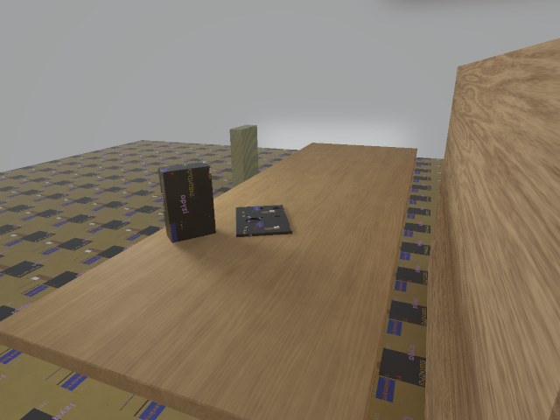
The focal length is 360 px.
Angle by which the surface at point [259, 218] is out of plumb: 85 degrees
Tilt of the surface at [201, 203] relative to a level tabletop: 90 degrees
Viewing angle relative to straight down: 70 degrees
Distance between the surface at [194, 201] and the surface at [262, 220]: 202 millimeters
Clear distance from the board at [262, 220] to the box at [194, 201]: 52 millimeters
